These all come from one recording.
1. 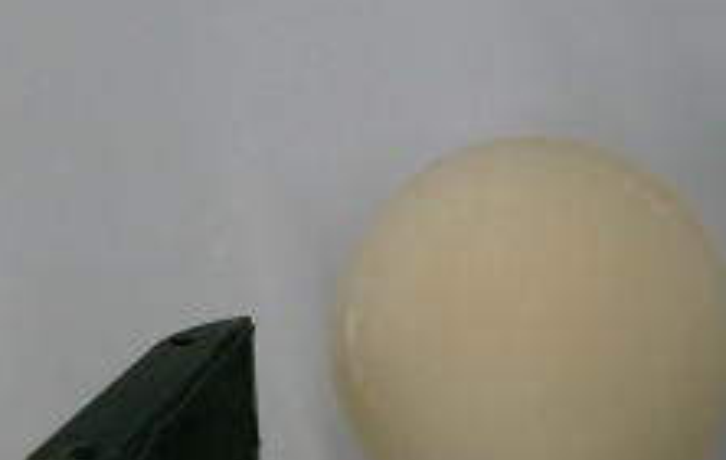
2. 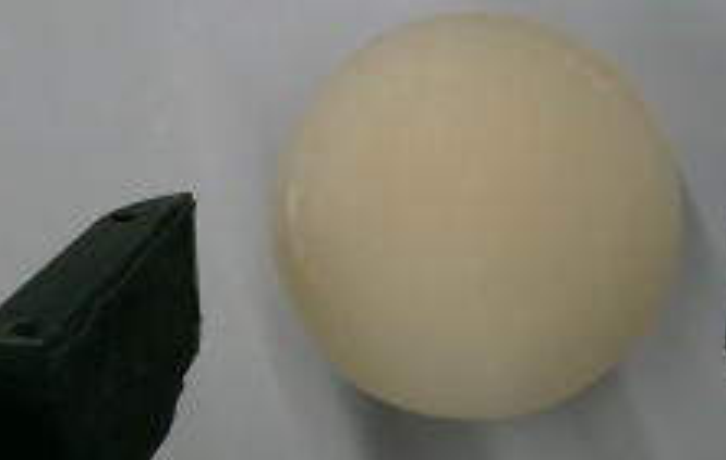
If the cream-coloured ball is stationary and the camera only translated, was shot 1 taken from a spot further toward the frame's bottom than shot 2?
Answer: no
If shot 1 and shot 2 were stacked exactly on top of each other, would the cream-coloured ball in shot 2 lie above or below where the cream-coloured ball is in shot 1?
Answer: above
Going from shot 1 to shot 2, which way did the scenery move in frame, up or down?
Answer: up
